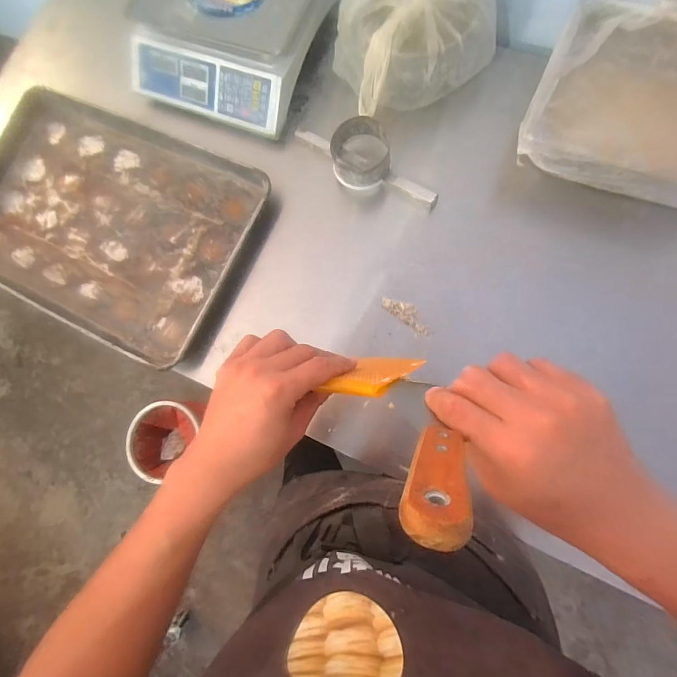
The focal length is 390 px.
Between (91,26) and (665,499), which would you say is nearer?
(665,499)

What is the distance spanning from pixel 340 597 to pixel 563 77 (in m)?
0.767

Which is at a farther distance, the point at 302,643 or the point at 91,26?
the point at 91,26

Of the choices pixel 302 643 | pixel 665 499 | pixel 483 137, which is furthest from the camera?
pixel 483 137

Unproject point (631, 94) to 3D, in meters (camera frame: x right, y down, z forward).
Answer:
(0.457, -0.382, 0.629)

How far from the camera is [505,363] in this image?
27.4 cm

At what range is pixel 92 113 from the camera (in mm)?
802

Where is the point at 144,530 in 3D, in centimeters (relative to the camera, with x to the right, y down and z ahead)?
(-15.7, 15.5, 31.1)

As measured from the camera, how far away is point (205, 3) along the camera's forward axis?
70.8 cm

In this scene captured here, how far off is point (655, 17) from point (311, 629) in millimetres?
923

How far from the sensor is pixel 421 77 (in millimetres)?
668

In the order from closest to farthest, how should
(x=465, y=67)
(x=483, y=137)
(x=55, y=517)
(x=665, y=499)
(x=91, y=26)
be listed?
(x=665, y=499)
(x=465, y=67)
(x=483, y=137)
(x=91, y=26)
(x=55, y=517)

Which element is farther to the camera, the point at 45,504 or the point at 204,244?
the point at 45,504

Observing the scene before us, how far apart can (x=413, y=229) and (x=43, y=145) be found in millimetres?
818

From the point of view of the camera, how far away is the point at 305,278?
728 millimetres

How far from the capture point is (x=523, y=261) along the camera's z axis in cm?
69.5

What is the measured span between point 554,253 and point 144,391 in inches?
58.98

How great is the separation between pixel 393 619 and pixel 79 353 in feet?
5.918

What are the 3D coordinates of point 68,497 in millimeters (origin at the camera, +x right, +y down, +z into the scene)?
(-1072, 630, 1523)

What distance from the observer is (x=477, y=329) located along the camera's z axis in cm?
67.0

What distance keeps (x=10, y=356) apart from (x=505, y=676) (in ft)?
7.089

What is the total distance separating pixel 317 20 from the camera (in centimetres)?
72.6

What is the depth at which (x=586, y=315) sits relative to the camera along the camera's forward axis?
0.648 metres
